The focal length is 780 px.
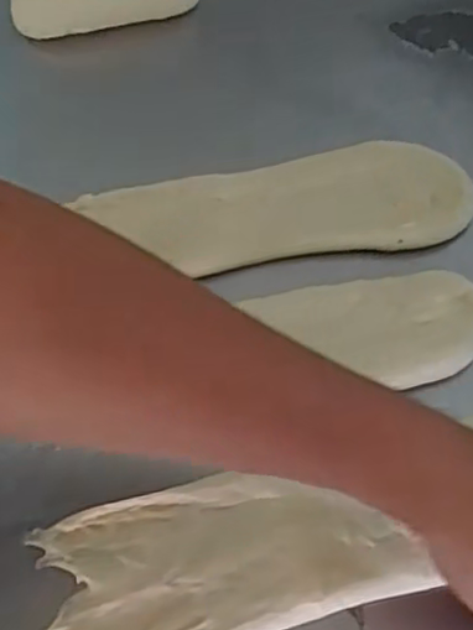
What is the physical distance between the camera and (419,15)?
1.874ft

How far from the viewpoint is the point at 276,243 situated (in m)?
0.462

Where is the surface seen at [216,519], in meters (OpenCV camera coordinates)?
(-0.009, 0.097, 0.386)

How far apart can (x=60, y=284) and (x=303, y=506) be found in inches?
7.28

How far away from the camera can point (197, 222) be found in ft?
1.532

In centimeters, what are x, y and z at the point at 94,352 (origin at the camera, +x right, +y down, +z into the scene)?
(-4.6, 1.2, 25.7)

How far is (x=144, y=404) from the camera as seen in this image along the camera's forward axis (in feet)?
0.883

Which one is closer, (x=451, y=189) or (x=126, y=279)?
(x=126, y=279)

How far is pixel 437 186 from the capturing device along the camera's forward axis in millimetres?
466

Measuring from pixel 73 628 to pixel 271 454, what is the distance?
148mm

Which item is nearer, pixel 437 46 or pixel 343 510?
pixel 343 510

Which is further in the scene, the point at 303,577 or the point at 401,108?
the point at 401,108

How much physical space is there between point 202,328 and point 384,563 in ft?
0.539

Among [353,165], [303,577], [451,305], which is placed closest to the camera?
[303,577]

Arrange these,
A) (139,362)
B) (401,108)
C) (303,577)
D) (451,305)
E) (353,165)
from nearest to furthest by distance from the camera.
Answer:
(139,362) < (303,577) < (451,305) < (353,165) < (401,108)

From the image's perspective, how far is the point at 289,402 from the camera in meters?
0.275

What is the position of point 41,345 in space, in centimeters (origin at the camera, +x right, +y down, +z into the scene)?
(-6.2, 0.9, 25.3)

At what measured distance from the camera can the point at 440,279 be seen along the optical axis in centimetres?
43.4

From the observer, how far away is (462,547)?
0.293m

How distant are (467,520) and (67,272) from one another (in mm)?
168

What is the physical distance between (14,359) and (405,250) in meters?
0.276

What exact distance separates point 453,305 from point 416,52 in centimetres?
21.7

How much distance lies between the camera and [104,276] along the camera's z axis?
0.265 metres
